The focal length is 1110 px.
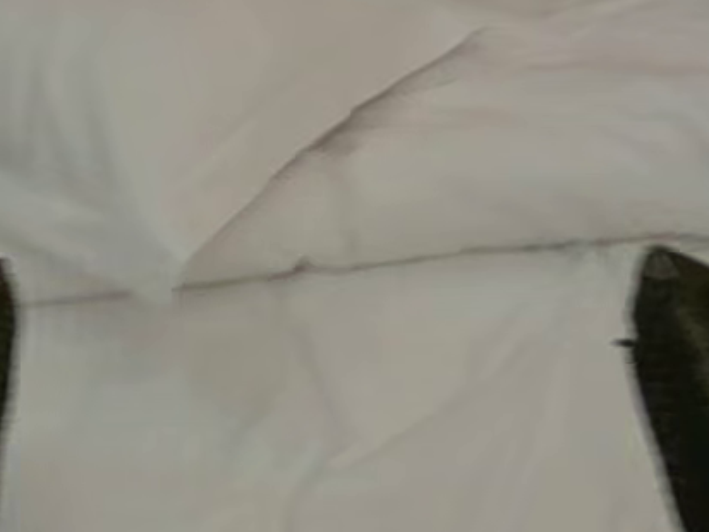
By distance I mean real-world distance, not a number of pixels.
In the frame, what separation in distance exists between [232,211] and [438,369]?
0.190 m

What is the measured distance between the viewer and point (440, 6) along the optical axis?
3.638 feet

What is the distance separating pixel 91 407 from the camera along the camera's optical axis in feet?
2.550

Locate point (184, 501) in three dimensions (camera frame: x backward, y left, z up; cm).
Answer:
(-69.9, 11.2, -15.3)

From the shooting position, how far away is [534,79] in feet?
3.336

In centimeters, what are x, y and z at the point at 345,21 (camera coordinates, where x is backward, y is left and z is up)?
(-100.9, 1.3, 21.7)

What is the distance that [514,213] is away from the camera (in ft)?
3.089

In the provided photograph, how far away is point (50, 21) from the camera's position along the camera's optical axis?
0.877m

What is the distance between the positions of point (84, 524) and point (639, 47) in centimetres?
70.5

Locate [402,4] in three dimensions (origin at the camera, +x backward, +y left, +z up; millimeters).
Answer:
(-1072, -40, 245)

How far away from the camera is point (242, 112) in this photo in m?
0.859

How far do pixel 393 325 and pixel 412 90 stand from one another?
0.854ft

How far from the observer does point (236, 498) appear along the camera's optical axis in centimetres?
70.4

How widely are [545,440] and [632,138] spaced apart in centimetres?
31.0

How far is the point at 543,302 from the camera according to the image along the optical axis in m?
0.893

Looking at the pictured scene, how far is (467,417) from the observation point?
2.542ft
